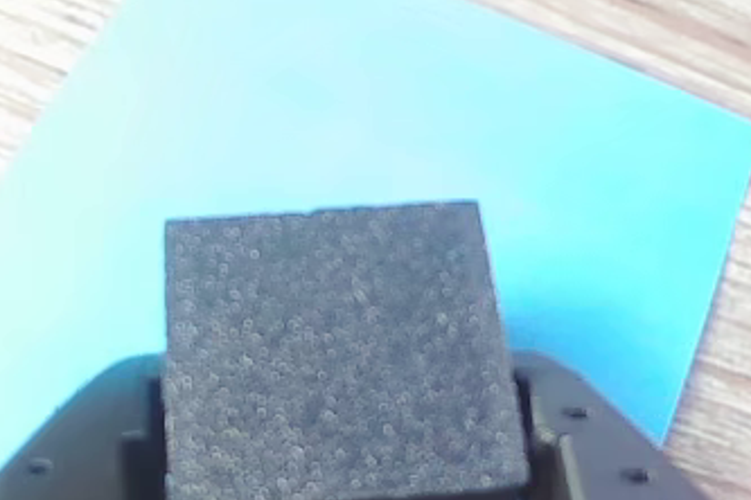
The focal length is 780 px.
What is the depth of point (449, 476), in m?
0.104
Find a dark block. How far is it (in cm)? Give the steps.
Location: (343, 424)
Endpoints: (166, 404), (513, 382)
Span in pixels = sqrt((513 - 166)**2 + (404 - 382)**2) = 348 px
Real span ~ 4.8 cm
Distance from the camera = focal length * real span / span in pixels = 780 * 4.8 / 348 = 10.8 cm
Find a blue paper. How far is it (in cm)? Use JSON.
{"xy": [269, 75], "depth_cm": 15.9}
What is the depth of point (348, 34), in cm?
16.3
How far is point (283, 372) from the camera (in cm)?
10.9
